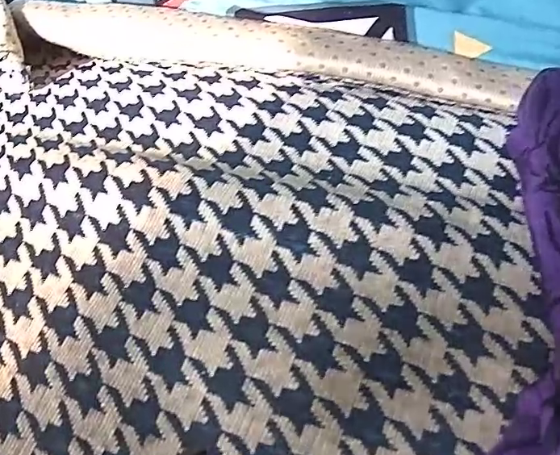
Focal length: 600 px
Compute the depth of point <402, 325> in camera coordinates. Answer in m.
0.205
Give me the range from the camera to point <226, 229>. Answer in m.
0.241
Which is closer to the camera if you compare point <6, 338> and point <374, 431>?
point <374, 431>
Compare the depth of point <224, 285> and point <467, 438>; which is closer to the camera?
point <467, 438>
